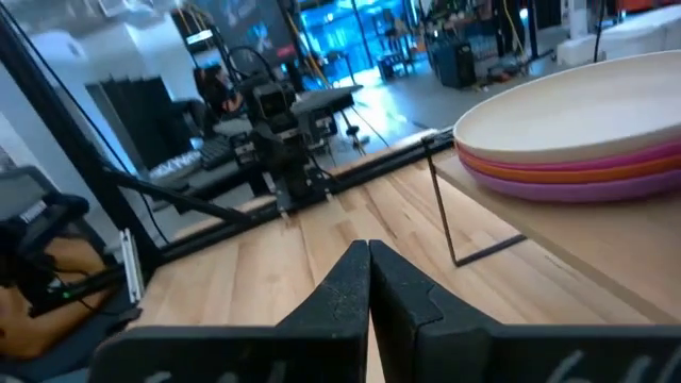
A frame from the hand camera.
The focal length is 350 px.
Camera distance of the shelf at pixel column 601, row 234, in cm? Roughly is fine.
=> 21 centimeters
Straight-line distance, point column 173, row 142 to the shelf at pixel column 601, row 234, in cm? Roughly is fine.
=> 494 centimeters
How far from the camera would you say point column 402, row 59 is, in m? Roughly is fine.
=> 5.55 meters
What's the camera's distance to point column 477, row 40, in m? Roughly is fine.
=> 4.87 meters
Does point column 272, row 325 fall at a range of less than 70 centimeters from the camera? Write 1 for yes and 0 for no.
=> 1
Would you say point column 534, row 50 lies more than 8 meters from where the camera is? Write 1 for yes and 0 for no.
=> 0
